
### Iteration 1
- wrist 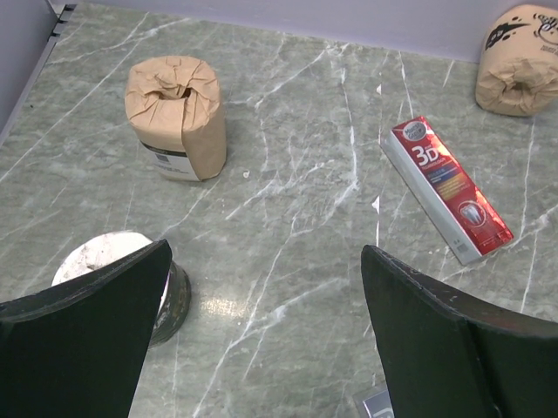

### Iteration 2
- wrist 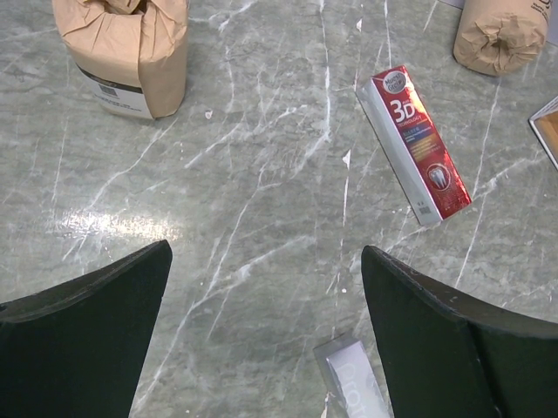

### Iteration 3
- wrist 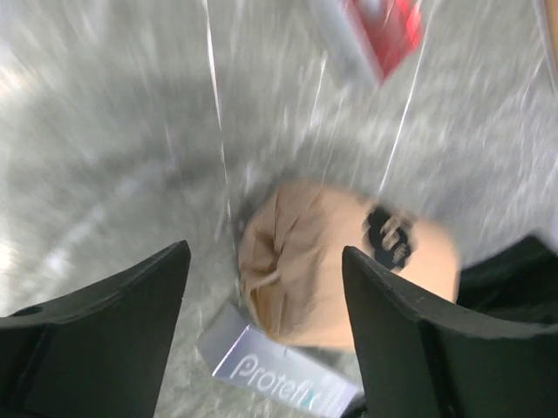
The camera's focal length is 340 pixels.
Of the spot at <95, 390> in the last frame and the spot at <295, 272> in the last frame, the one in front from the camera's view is the spot at <95, 390> in the last frame.
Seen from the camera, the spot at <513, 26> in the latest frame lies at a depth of 38.2 centimeters.
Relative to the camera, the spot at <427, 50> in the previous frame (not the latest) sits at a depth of 49.4 centimeters.
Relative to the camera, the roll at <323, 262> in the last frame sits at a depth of 19.1 centimeters.
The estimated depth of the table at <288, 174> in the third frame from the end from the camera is 45.8 centimeters.
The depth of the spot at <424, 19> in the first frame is 51.8 centimeters.
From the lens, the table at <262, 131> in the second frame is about 40.4 centimeters away.
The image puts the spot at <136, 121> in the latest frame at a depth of 20.5 centimeters.
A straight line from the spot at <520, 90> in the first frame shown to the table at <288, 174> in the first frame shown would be 35.2 centimeters long.
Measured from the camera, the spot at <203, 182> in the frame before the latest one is 37.6 centimeters away.
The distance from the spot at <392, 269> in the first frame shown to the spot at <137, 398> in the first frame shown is 34.6 centimeters.
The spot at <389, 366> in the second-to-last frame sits 11.3 centimeters from the camera.
